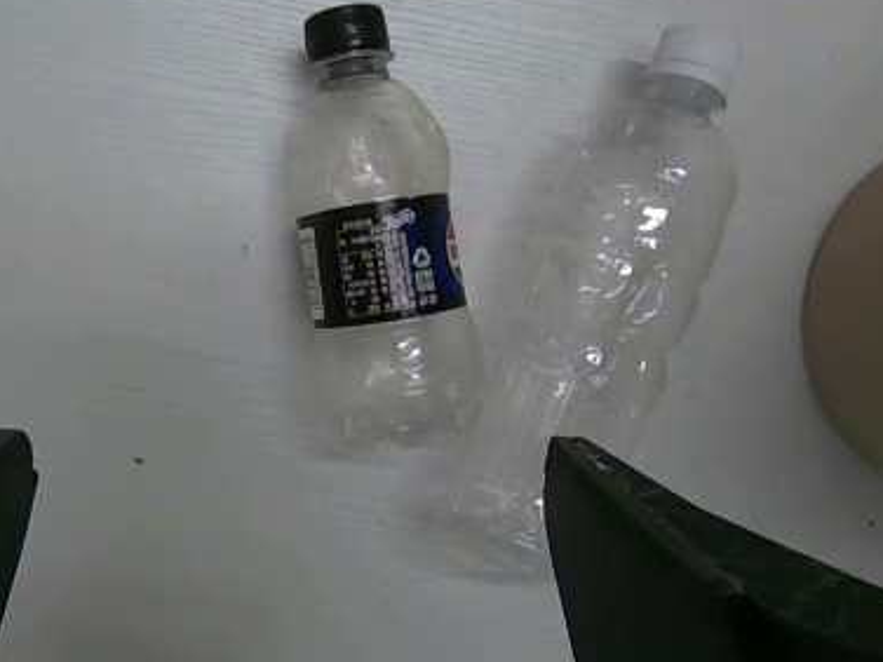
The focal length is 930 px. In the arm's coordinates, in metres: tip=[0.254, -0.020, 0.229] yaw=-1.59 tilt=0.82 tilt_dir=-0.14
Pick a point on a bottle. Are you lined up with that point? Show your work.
Bottle: at (398, 360)
Going straight down, the gripper lands at: (234, 350)
Error right in the image ≈ 0.054 m
Error up in the image ≈ 0.001 m
Image right, in the arm's axes = (cos(yaw), sin(yaw)) = (cos(-1.59), sin(-1.59)) = (-0.019, -1.000)
Image up, in the arm's axes = (-sin(yaw), cos(yaw)) = (1.000, -0.019)
Move = error right × image right + error up × image up = 0.054 × (-0.019, -1.000) + 0.001 × (1.000, -0.019) = (0.000, -0.054) m
Goal = tip + move = (0.254, -0.020) + (0.000, -0.054) = (0.254, -0.074) m
Distance to move = √(0.000² + (-0.054)²) = 0.054 m
Lined up (within 0.02 m)? 0.054 ≥ 0.02, so no
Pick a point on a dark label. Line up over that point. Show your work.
Dark label: at (376, 259)
Going straight down, the gripper lands at: (234, 350)
Error right in the image ≈ 0.045 m
Error up in the image ≈ 0.036 m
Image right, in the arm's axes = (cos(yaw), sin(yaw)) = (cos(-1.59), sin(-1.59)) = (-0.019, -1.000)
Image up, in the arm's axes = (-sin(yaw), cos(yaw)) = (1.000, -0.019)
Move = error right × image right + error up × image up = 0.045 × (-0.019, -1.000) + 0.036 × (1.000, -0.019) = (0.035, -0.046) m
Goal = tip + move = (0.254, -0.020) + (0.035, -0.046) = (0.289, -0.066) m
Distance to move = √(0.035² + (-0.046)²) = 0.058 m
Lined up before moving (within 0.02 m)? 0.058 ≥ 0.02, so no
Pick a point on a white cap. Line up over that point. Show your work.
White cap: at (696, 50)
Going straight down, the gripper lands at: (234, 350)
Error right in the image ≈ 0.165 m
Error up in the image ≈ 0.112 m
Image right, in the arm's axes = (cos(yaw), sin(yaw)) = (cos(-1.59), sin(-1.59)) = (-0.019, -1.000)
Image up, in the arm's axes = (-sin(yaw), cos(yaw)) = (1.000, -0.019)
Move = error right × image right + error up × image up = 0.165 × (-0.019, -1.000) + 0.112 × (1.000, -0.019) = (0.109, -0.167) m
Goal = tip + move = (0.254, -0.020) + (0.109, -0.167) = (0.363, -0.187) m
Distance to move = √(0.109² + (-0.167)²) = 0.199 m
Lined up before moving (within 0.02 m)? 0.199 ≥ 0.02, so no
